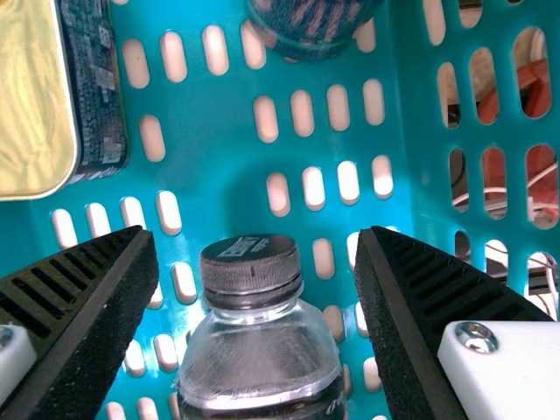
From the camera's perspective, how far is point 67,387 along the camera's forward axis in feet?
0.217

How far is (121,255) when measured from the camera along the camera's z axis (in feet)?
0.329

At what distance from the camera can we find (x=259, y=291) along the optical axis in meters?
0.121

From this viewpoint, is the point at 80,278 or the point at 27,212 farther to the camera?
the point at 27,212

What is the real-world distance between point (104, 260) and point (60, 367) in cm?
3.7

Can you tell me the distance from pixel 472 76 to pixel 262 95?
89mm

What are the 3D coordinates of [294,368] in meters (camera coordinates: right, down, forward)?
(0.005, 0.057, 0.119)

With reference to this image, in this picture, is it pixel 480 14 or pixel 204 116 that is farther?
pixel 204 116

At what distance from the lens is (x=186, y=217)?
0.567ft

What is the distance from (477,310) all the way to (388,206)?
0.334 feet

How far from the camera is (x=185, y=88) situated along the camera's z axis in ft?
0.534

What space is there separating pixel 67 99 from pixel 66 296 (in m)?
0.068

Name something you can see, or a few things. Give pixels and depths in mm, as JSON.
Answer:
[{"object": "coffee bottle", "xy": [267, 351], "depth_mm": 121}, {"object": "squarish tin", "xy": [31, 104], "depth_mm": 114}]

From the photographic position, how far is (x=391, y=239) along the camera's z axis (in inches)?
4.41

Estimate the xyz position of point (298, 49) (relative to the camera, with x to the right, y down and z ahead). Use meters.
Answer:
(0.008, -0.066, 0.145)

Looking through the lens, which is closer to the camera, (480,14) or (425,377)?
(425,377)

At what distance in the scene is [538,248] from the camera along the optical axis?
0.356 feet

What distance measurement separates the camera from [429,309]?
0.081m
